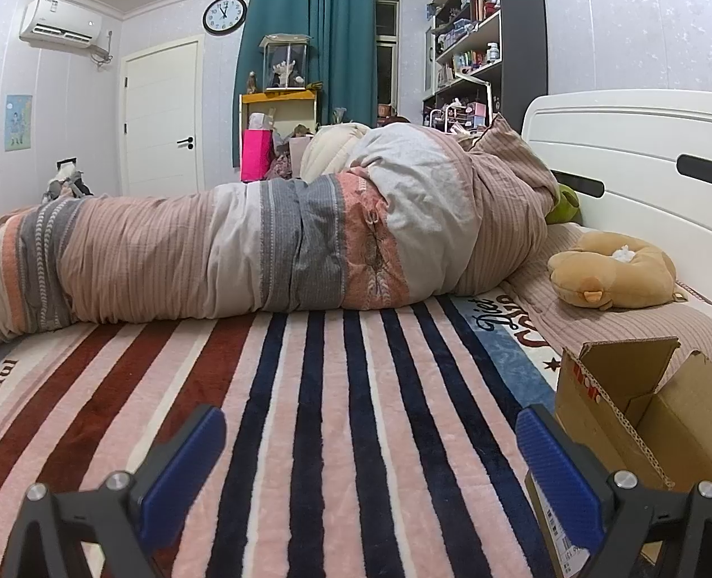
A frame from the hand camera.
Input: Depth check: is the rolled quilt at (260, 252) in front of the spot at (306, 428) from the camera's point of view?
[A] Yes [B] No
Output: [B]
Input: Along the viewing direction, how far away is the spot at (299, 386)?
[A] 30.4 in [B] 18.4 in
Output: [B]
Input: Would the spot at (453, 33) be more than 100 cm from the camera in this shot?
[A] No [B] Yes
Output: [B]
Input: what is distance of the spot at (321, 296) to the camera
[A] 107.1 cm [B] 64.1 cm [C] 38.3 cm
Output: [B]
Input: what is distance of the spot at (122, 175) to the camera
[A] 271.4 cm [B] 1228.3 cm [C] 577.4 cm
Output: [A]
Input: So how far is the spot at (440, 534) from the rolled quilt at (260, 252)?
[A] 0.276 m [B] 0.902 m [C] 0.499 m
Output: [C]
